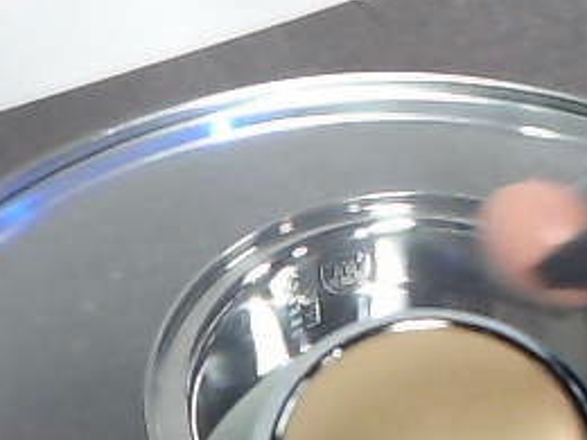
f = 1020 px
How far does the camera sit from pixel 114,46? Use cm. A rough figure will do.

84

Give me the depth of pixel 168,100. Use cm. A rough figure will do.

84

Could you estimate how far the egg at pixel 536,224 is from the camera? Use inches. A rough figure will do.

9

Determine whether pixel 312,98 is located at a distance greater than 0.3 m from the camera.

no

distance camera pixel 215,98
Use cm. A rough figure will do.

22

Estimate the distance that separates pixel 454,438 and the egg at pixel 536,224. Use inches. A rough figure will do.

5

